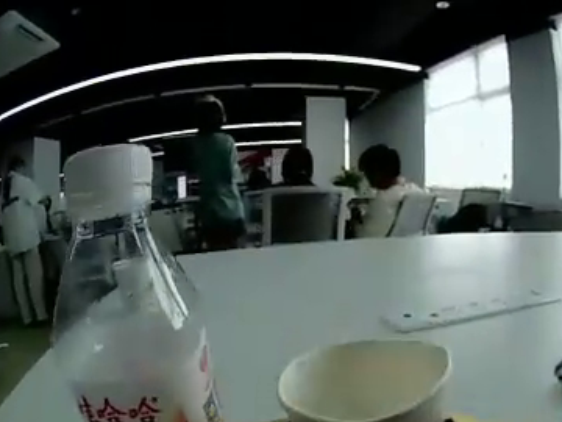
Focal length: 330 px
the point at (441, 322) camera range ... 329 millimeters
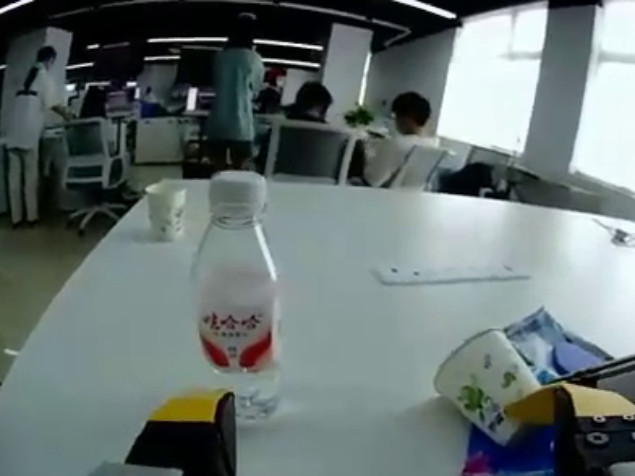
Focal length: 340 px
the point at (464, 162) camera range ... 2888 millimeters
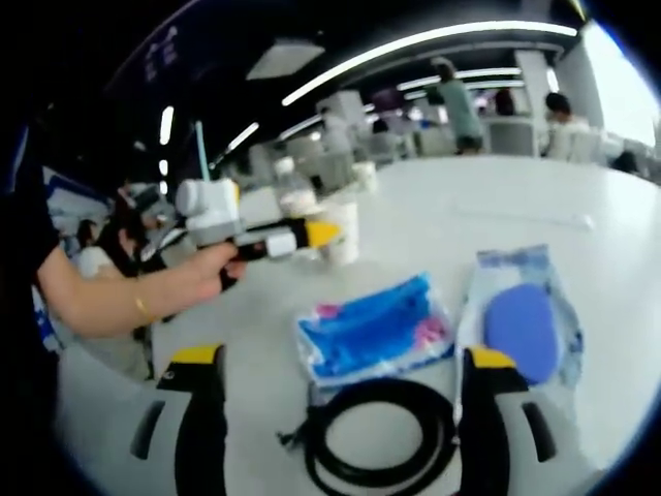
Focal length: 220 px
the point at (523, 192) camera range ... 350 millimeters
